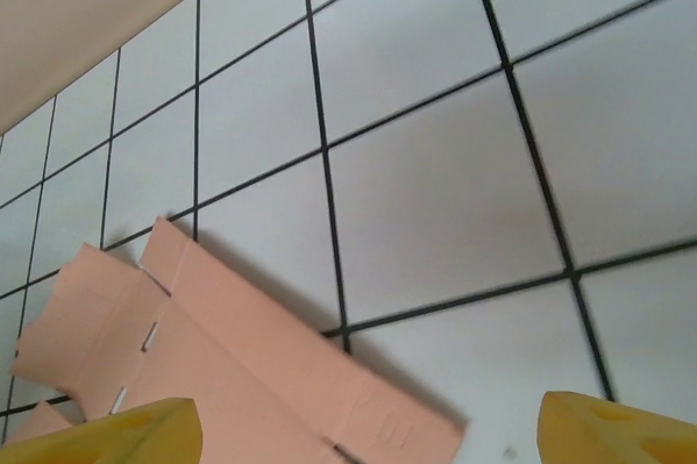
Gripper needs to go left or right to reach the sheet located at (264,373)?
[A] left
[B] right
[A]
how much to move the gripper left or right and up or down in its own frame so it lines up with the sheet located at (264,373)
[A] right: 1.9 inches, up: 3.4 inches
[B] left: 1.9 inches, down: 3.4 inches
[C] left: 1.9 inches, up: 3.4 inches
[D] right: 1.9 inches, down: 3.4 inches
[B]
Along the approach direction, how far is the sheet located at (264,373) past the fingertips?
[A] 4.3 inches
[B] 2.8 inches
[A]
